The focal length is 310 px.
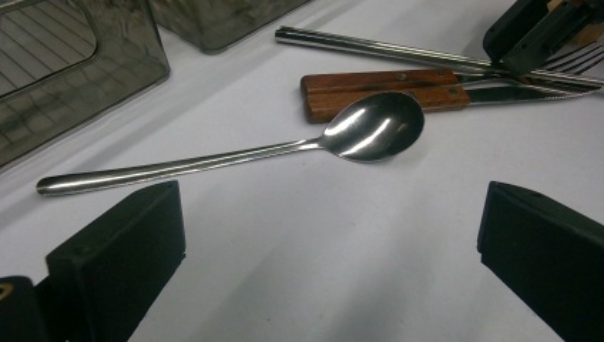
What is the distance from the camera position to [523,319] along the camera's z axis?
119 mm

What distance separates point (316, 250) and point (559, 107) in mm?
186

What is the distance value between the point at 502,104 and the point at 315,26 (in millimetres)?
142

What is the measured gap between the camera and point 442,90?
0.603 feet

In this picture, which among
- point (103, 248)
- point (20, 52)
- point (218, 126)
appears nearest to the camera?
point (103, 248)

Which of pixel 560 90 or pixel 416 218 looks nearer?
pixel 416 218

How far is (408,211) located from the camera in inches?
5.71

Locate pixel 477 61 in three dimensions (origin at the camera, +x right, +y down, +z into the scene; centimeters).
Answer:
(12.2, -7.6, 21.2)

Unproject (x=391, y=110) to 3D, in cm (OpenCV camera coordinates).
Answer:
(4.6, -3.2, 16.2)

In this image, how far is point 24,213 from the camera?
13.4 centimetres

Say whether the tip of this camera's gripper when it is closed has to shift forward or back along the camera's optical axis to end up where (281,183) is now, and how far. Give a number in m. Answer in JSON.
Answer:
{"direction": "forward", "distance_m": 0.037}

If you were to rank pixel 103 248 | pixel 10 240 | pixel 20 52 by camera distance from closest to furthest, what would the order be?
pixel 103 248
pixel 10 240
pixel 20 52

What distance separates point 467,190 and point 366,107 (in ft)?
0.216

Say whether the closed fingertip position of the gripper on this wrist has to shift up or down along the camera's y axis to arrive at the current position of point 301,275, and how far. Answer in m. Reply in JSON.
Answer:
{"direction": "down", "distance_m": 0.035}

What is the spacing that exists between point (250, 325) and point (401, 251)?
69 millimetres

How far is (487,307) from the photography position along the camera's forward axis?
12.1 centimetres

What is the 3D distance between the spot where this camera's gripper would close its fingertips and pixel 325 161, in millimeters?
48

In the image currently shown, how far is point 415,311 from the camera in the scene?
4.69 inches

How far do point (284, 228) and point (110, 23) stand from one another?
130 mm

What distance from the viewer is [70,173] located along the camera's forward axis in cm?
14.8

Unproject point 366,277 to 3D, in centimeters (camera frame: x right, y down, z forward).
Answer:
(2.6, 4.3, 12.6)

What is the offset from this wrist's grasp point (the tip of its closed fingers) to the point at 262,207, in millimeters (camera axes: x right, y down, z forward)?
(-28, 9, 29)

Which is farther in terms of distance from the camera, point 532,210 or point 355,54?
point 355,54

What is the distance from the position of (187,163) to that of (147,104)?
5.3cm

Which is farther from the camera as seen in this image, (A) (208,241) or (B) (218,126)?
(B) (218,126)

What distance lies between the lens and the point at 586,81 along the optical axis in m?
0.208

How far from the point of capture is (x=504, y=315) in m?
0.120
